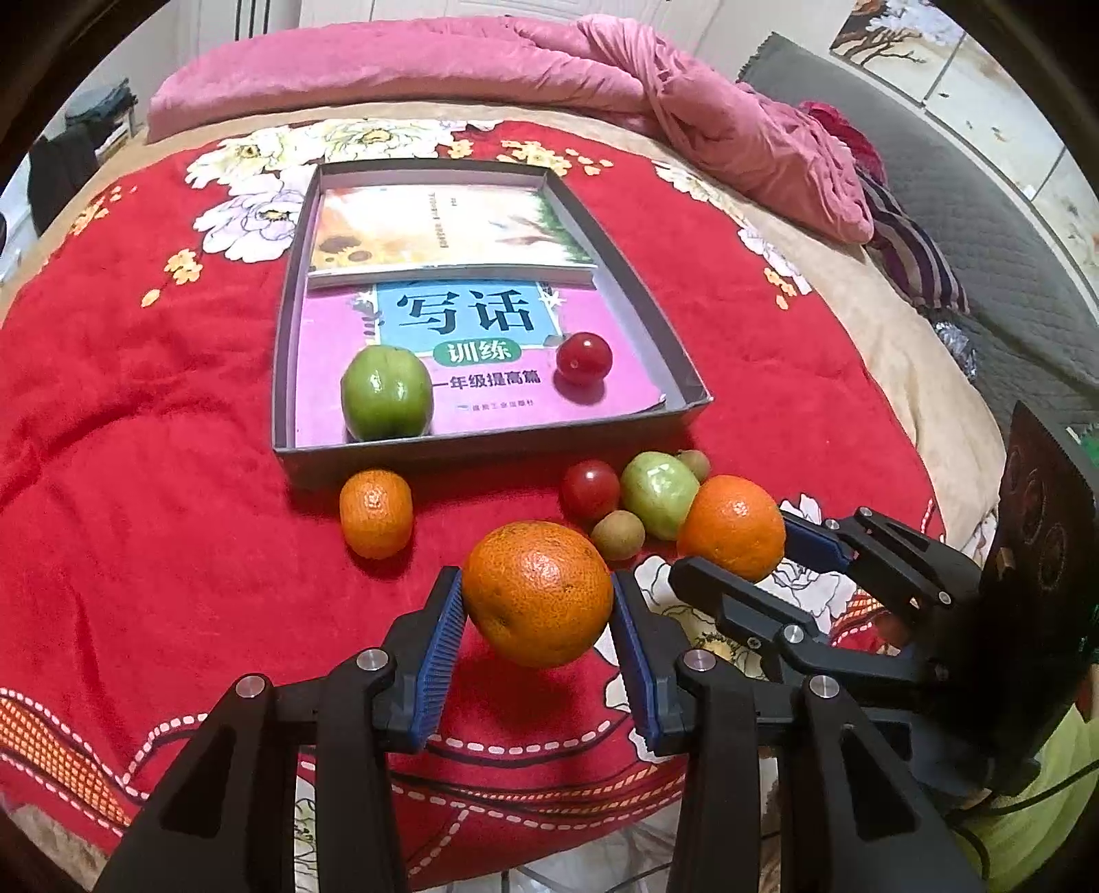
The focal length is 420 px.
Q: Moving straight from the camera at a steady speed, which of the green apple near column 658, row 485 or the orange near column 536, row 584 would be reached later?
(A) the orange (B) the green apple
A: B
Q: When a scanner sweeps this picture from top to bottom, does it reach the orange near column 536, row 584 later than the red cherry tomato near column 585, row 358?
(A) no (B) yes
A: B
Q: If the image were displayed upside down on a monitor, which of the red cherry tomato near column 585, row 358 or the orange near column 536, row 584 would a viewer see further down the screen?
(A) the red cherry tomato (B) the orange
A: A
Q: If the two were slid sideways, each keeping its distance from the camera, until they overlapped in the picture, which of the green apple or the orange near column 536, row 584 would be on top?
(A) the green apple (B) the orange
A: B
